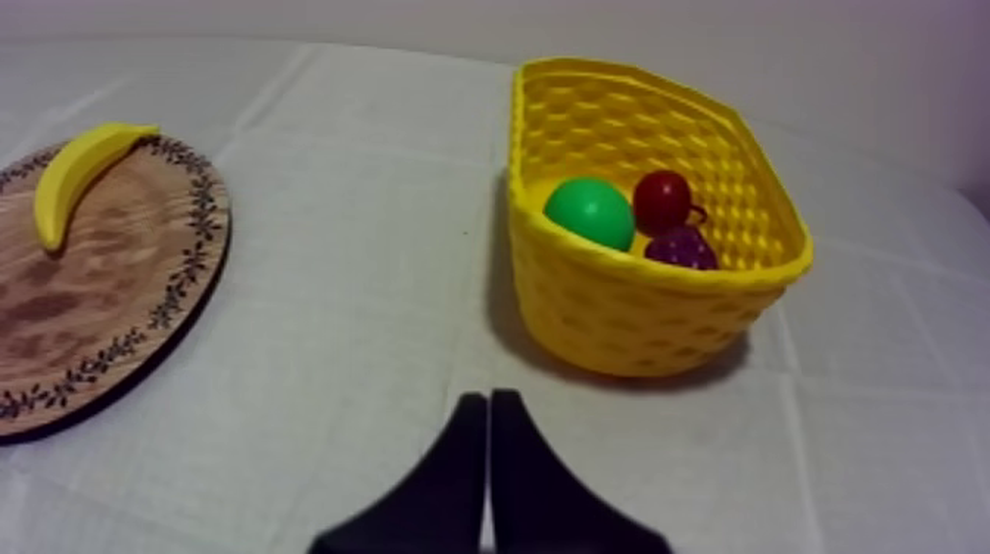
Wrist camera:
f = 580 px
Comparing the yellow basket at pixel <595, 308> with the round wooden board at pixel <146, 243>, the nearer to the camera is the yellow basket.
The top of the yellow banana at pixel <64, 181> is 0.03 meters above the work surface.
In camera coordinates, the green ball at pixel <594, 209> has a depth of 0.36 meters.
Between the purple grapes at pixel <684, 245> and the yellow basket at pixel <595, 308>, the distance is 0.11 meters.
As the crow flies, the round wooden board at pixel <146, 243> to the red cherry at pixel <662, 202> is 0.38 meters.
